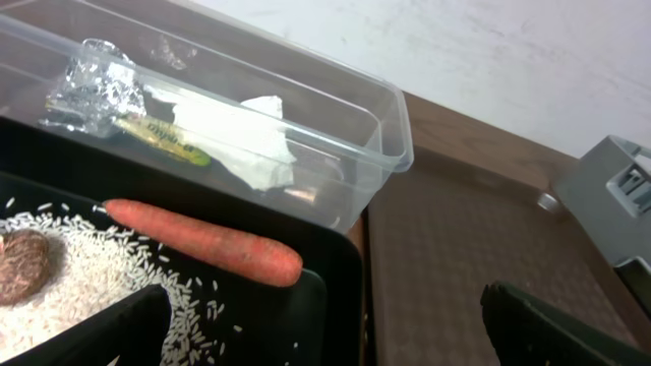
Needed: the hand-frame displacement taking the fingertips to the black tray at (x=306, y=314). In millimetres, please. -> 14 left, then 104 down, then 89 forward
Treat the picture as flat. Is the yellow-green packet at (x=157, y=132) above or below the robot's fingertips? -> Above
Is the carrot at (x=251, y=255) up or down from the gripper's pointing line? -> down
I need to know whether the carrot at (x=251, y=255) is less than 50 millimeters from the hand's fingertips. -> No
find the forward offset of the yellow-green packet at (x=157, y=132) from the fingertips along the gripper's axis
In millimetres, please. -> 151
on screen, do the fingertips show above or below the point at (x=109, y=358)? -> Above
